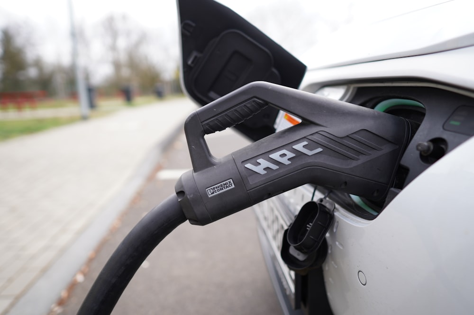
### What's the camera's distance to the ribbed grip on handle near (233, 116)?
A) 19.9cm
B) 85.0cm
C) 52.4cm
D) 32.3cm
C

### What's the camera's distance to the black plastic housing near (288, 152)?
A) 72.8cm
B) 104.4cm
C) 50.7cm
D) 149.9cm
C

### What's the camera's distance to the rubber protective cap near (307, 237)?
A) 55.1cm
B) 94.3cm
A

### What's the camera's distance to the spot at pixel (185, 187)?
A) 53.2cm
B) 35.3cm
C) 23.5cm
A

